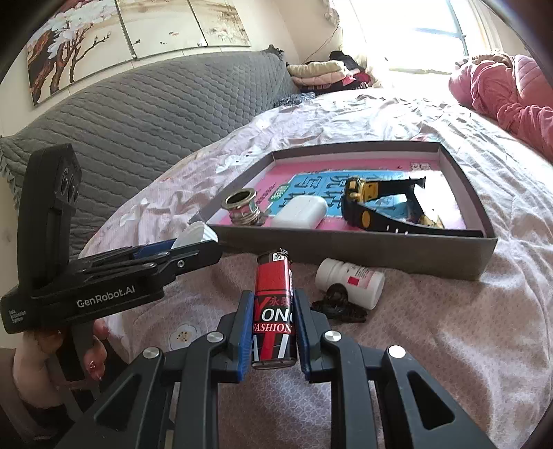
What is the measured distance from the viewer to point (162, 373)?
58 mm

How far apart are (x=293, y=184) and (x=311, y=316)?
23.9 centimetres

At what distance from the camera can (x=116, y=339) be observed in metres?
0.169

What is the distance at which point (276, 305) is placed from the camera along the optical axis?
10.8 centimetres

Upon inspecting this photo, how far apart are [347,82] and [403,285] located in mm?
1963

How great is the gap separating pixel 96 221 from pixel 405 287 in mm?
808

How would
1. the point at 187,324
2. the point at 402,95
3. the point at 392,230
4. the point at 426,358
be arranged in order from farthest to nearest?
the point at 402,95 → the point at 187,324 → the point at 392,230 → the point at 426,358

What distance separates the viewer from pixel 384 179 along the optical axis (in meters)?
0.239

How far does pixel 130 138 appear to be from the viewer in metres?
0.600

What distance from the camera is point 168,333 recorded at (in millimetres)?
164

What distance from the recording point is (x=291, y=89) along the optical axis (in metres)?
1.468

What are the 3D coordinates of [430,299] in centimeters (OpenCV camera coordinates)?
(10.9, 4.1, 11.5)

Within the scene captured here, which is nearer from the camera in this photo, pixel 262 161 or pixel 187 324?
pixel 187 324

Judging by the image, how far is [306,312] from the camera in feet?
0.313

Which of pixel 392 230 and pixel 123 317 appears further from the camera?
pixel 123 317

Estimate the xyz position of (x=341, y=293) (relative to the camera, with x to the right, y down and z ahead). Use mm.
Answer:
(44, 34, 132)

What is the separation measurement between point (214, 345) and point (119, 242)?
0.399 meters

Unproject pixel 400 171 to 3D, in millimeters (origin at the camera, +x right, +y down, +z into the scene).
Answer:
(172, -97, 242)

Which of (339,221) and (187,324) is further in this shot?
(339,221)

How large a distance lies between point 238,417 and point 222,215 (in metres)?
0.240

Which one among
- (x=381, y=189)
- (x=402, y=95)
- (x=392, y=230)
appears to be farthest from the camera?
(x=402, y=95)

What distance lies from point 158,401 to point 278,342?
0.061 m

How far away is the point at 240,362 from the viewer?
0.069 meters
